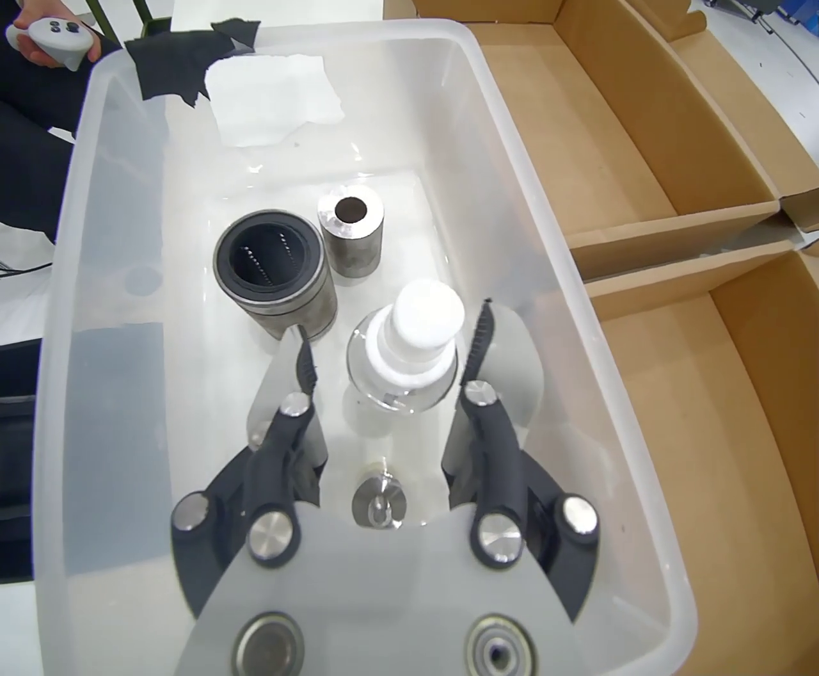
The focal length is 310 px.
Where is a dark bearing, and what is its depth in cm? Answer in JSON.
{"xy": [273, 268], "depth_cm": 17.0}
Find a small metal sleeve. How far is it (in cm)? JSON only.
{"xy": [353, 231], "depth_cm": 17.1}
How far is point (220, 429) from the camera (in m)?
0.181
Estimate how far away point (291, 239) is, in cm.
15.2
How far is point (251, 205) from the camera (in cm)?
22.8
